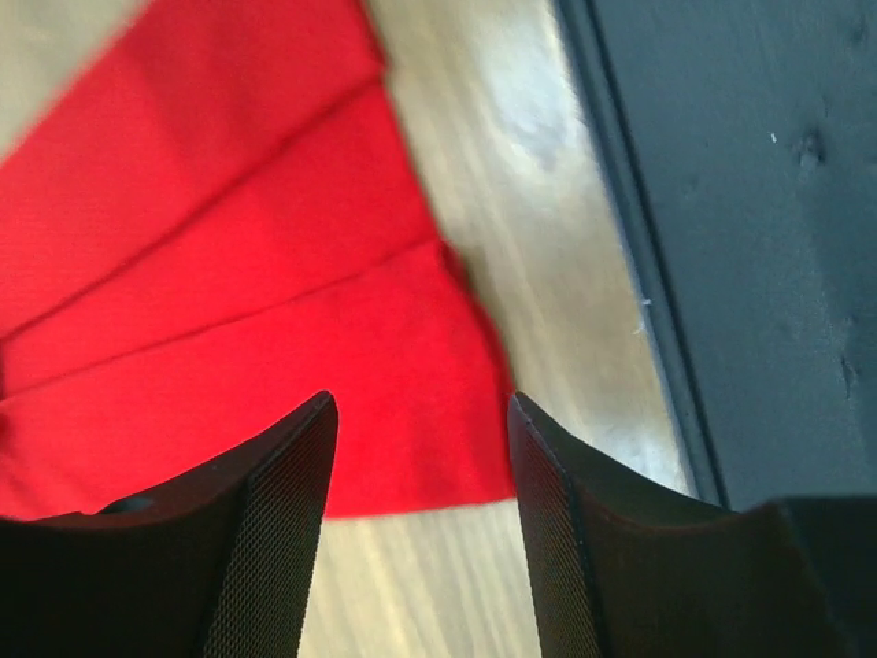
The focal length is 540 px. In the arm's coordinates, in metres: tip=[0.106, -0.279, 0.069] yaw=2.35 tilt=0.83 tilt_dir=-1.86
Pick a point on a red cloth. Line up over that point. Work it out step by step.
Red cloth: at (224, 252)
Where the gripper would land: (489, 366)
Gap right in the picture ≈ -0.133 m
Gap up in the picture ≈ 0.040 m
Picture right, in the arm's axes = (cos(yaw), sin(yaw)) = (cos(2.35), sin(2.35)) = (-0.703, 0.711)
Picture up, in the arm's axes = (-sin(yaw), cos(yaw)) = (-0.711, -0.703)
Move = gap right × picture right + gap up × picture up = -0.133 × (-0.703, 0.711) + 0.040 × (-0.711, -0.703) = (0.065, -0.123) m
Goal = tip + move = (0.106, -0.279) + (0.065, -0.123) = (0.171, -0.402) m
Length of the move = √(0.065² + (-0.123)²) = 0.139 m
Lined up to begin with (within 0.02 m)? 0.139 ≥ 0.02, so no
